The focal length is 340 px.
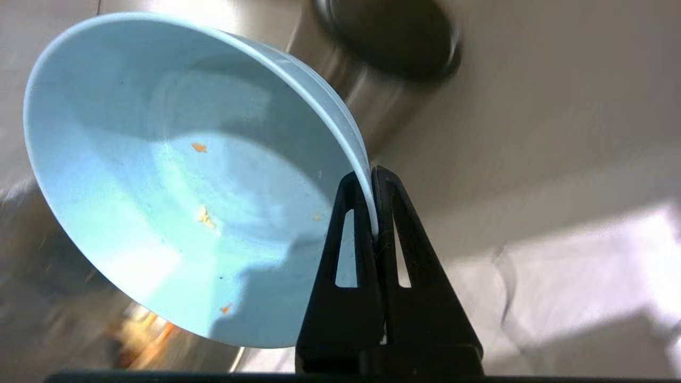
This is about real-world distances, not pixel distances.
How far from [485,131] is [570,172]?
0.386 feet

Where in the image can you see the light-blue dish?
(181, 185)

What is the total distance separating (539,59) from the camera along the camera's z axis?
358 mm

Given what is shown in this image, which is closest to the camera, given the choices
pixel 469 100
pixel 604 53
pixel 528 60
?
pixel 604 53

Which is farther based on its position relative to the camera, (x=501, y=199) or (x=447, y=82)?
(x=447, y=82)

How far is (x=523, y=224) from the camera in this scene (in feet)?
1.263

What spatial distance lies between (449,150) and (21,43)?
72.6 cm

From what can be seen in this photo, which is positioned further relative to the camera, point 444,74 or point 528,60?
point 444,74

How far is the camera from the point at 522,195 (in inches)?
15.06

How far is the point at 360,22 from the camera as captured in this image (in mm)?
433

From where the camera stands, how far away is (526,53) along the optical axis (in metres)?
0.372

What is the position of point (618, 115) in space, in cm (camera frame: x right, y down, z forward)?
(23.7, -6.6, 29.3)

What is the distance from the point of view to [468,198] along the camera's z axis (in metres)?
0.457

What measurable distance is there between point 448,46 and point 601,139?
0.241m

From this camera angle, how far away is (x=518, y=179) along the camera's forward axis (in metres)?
0.386

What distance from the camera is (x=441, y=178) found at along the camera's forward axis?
504 millimetres

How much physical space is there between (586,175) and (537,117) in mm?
80

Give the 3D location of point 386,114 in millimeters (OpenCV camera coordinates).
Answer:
(54, -95, 422)
